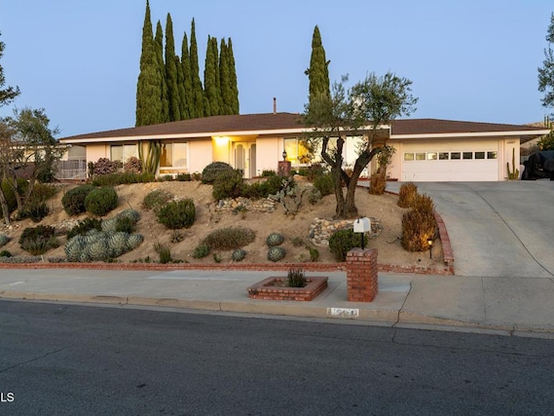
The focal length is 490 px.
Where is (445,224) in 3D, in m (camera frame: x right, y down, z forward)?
(4.92, 0.48, 14.26)

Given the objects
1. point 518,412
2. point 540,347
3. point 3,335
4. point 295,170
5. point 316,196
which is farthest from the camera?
point 295,170

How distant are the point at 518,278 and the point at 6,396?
9.37 meters

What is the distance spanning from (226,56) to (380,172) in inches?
1352

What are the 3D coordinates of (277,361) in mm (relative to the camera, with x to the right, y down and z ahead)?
(1, 1894, 6048)

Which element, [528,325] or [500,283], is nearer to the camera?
[528,325]

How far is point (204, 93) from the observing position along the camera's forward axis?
47922 mm

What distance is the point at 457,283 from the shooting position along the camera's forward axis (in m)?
10.0

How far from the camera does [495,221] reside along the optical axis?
576 inches

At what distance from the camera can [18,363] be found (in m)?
6.36

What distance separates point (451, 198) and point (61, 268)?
45.1ft

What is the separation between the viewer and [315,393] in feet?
16.3

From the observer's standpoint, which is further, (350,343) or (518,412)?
(350,343)

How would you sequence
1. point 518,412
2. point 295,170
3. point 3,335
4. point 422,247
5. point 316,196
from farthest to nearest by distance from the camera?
point 295,170
point 316,196
point 422,247
point 3,335
point 518,412

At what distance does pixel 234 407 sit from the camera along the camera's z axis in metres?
4.70

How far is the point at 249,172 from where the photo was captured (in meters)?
28.1

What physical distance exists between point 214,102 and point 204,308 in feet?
133

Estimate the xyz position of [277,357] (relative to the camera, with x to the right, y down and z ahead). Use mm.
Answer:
(1, 1895, 6247)

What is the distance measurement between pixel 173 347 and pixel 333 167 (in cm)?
921

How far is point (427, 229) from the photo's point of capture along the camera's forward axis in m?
12.8

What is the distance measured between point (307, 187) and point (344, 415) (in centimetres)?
1444

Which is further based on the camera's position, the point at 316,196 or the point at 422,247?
the point at 316,196

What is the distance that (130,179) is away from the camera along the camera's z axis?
2365 centimetres
